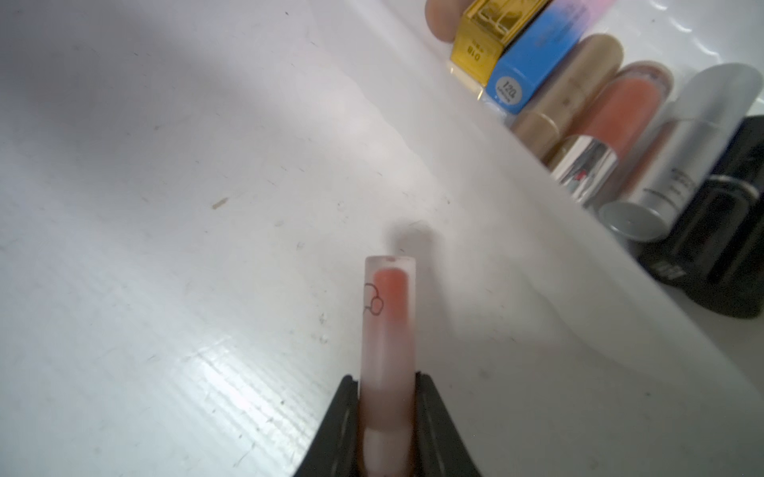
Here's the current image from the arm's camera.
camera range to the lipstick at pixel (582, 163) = 0.109 m
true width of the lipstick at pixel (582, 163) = 0.023 m
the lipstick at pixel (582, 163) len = 0.065 m
